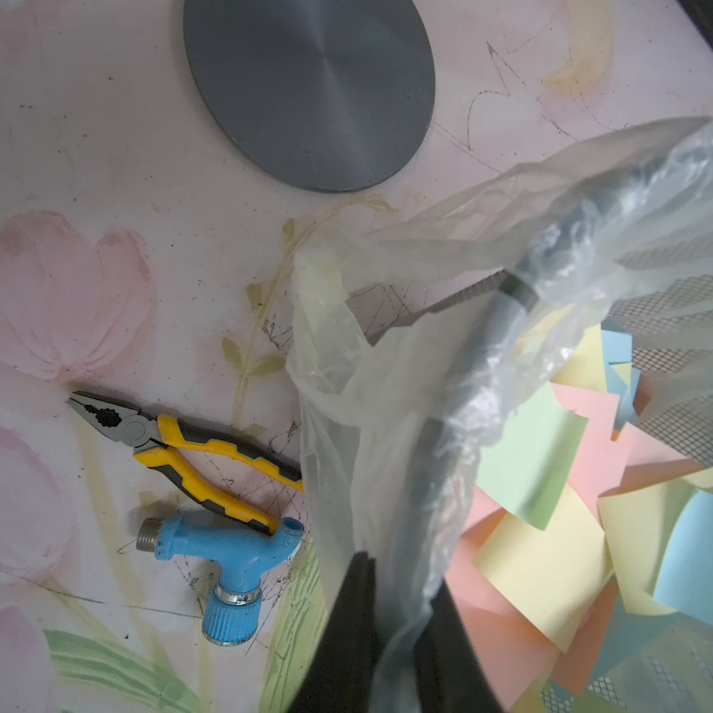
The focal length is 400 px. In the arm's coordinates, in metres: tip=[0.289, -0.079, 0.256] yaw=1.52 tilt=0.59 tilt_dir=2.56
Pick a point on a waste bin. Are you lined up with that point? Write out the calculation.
Waste bin: pixel (502, 296)
Where the gripper would land: (302, 434)
Offset right in the image ≈ 0.017 m
Offset up in the image ≈ 0.060 m
Image right, in the arm's axes = (cos(yaw), sin(yaw)) = (cos(1.52), sin(1.52)) = (0.051, 0.999)
Image up, in the arm's axes = (-sin(yaw), cos(yaw)) = (-0.999, 0.051)
Move = offset right × image right + offset up × image up = 0.017 × (0.051, 0.999) + 0.060 × (-0.999, 0.051) = (-0.059, 0.020) m
Target = tip + move = (0.289, -0.079) + (-0.059, 0.020) = (0.230, -0.059) m
Length of the move = √((-0.059)² + 0.020²) = 0.062 m
Lined up (within 0.02 m)? 0.062 ≥ 0.02, so no
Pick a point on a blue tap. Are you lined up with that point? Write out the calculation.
Blue tap: pixel (224, 555)
Where the gripper would land: (302, 434)
Offset right in the image ≈ -0.052 m
Offset up in the image ≈ -0.081 m
Image right, in the arm's axes = (cos(yaw), sin(yaw)) = (cos(1.52), sin(1.52)) = (0.051, 0.999)
Image up, in the arm's axes = (-sin(yaw), cos(yaw)) = (-0.999, 0.051)
Move = offset right × image right + offset up × image up = -0.052 × (0.051, 0.999) + (-0.081) × (-0.999, 0.051) = (0.078, -0.056) m
Target = tip + move = (0.289, -0.079) + (0.078, -0.056) = (0.367, -0.135) m
Length of the move = √(0.078² + (-0.056)²) = 0.096 m
Lined up (within 0.02 m)? 0.096 ≥ 0.02, so no
